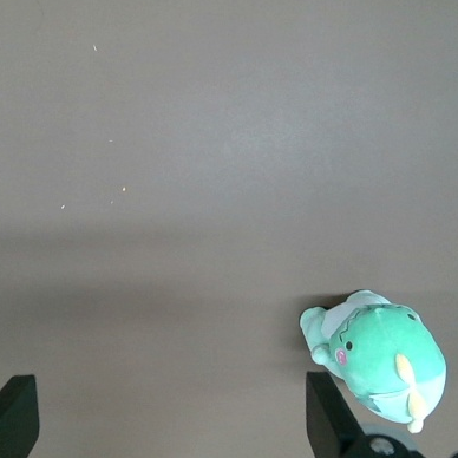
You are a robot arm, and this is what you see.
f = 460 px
Input: How far should the jaws open to grab the green plush toy?
Output: Around 0.099 m.
Input: How far away does the green plush toy sit from the point where this was shot?
Output: Around 0.428 m.
Input: How long is the green plush toy in reality?
Output: Around 0.150 m.
